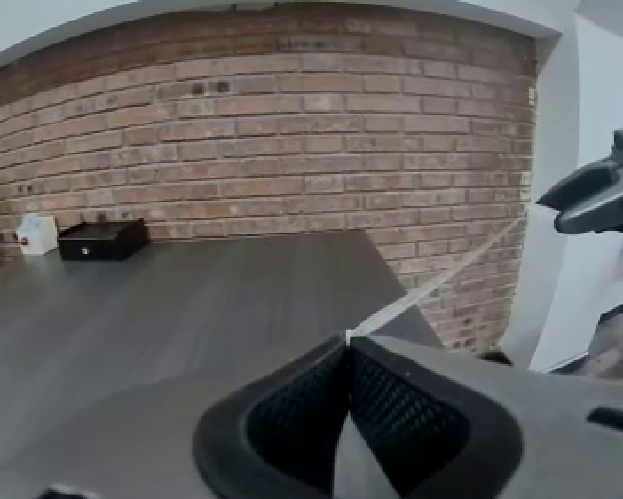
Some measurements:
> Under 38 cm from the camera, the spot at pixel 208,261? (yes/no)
No
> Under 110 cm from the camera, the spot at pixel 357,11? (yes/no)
Yes
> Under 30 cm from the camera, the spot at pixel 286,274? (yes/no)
No
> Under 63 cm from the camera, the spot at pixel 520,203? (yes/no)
No
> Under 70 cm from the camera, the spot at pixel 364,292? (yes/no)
Yes
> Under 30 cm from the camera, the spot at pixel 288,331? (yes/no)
No
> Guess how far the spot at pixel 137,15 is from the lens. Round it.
52 cm
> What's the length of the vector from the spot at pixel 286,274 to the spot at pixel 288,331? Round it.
19 cm
